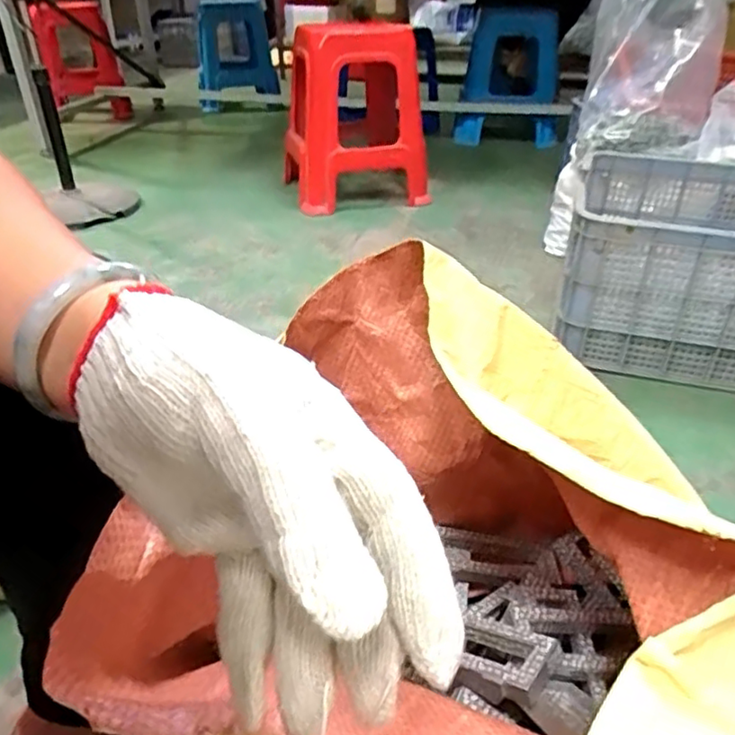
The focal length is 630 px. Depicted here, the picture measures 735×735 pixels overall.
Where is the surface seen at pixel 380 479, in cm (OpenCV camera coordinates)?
(0.4, 3.7, 20.8)

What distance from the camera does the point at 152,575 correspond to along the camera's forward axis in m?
0.30

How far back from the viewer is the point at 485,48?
230.6cm

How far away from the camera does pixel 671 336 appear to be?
3.504 ft

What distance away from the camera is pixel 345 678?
0.20 metres

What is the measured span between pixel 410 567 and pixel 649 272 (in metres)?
0.95

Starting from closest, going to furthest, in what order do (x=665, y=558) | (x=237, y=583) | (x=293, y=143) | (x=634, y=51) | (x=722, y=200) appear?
(x=237, y=583), (x=665, y=558), (x=722, y=200), (x=634, y=51), (x=293, y=143)

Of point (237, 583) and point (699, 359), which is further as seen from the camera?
point (699, 359)

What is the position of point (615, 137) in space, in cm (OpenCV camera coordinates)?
(55.3, -51.3, 140.3)

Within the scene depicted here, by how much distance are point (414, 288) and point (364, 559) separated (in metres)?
0.29

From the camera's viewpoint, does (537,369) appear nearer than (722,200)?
Yes

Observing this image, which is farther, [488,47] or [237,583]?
[488,47]

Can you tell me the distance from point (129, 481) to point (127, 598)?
0.325ft

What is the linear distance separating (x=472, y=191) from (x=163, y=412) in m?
2.31

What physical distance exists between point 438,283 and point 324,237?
4.593 ft

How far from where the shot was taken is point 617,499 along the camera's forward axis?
284 mm

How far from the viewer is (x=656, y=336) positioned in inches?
42.44

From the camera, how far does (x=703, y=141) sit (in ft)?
4.54

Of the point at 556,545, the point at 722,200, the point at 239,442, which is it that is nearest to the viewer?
the point at 239,442

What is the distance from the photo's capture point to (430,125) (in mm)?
2542

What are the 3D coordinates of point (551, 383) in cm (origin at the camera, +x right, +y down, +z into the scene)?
(11.5, 1.0, 39.5)

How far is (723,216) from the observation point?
132.2cm

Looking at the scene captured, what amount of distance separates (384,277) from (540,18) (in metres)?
1.90
